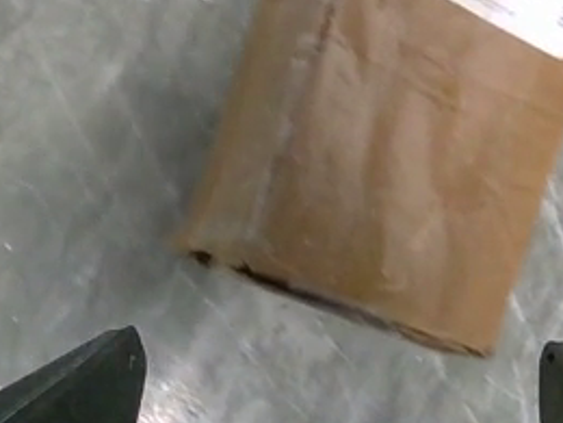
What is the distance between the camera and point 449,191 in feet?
0.685

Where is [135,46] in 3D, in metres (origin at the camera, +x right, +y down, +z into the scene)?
(-0.042, -0.048, 0.257)

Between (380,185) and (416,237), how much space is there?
0.016 meters

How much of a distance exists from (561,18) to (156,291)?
0.459 ft

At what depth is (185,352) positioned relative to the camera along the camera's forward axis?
26.3cm

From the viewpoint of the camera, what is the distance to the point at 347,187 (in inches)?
7.90

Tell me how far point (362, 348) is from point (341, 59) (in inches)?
4.52

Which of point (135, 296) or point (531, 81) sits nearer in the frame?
point (531, 81)

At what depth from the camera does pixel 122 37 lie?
0.256 meters

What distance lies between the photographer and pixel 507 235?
214mm

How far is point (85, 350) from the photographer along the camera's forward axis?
0.136 m

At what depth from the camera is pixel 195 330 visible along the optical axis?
0.264 meters

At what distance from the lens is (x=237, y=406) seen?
0.881ft

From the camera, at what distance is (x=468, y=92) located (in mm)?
210

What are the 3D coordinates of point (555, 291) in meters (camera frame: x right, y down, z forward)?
(0.101, 0.029, 0.302)

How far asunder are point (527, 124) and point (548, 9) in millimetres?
30

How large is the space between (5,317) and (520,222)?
146mm

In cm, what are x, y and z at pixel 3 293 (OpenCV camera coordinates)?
(-7.8, 2.4, 24.8)
